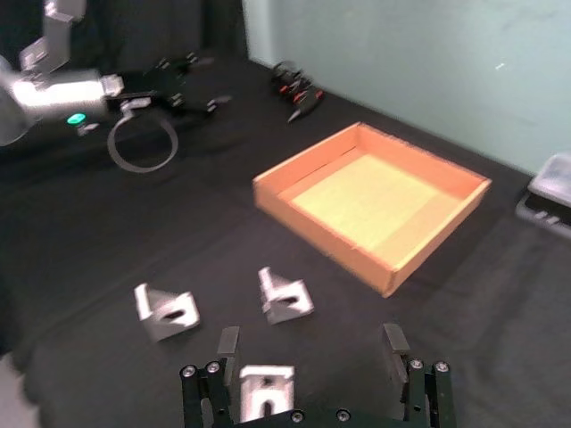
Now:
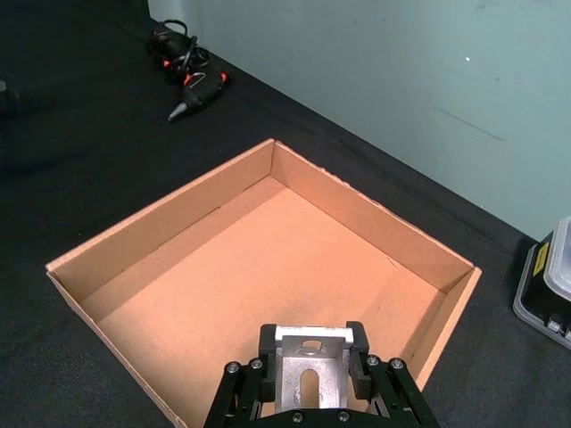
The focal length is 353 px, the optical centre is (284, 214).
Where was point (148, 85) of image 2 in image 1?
[271, 103]
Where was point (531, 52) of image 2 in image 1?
[547, 56]
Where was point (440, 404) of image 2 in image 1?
[462, 250]
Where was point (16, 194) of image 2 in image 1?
[217, 161]
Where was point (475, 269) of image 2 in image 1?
[486, 180]
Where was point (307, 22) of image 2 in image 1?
[371, 54]
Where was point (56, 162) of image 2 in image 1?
[232, 146]
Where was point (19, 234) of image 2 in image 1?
[225, 178]
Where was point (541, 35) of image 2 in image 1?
[553, 43]
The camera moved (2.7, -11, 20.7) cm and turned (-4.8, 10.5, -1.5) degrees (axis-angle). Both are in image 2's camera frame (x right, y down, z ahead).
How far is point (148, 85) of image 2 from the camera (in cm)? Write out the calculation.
Match in image 1: (271, 103)
Lens distortion: small
With the camera's turn undone = (271, 103) rotated by (4.8, -10.5, 1.5) degrees = (207, 65)
Parallax in x = 207 - 148 = 59 px
Pixels from centre = 207 - 284 = -77 px
Depth = (focal length × move right - pixels from centre × move ahead) / parallax = (353 × 2.7 - (-77) × 20.7) / 59 = (953.1 - (-1593.9)) / 59 = 2547 / 59 = 43.2 cm
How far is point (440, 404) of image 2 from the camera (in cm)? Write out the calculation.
Match in image 1: (462, 250)
Lens distortion: small
With the camera's turn undone = (462, 250) rotated by (4.8, -10.5, 1.5) degrees = (386, 222)
Parallax in y = 222 - 404 = -182 px
Pixels from centre = 222 - 214 = 8 px
Depth = (focal length × move down - pixels from centre × move ahead) / parallax = (353 × (-11) - 8 × 20.7) / (-182) = (-3883 - 165.6) / (-182) = -4048.6 / (-182) = 22.2 cm
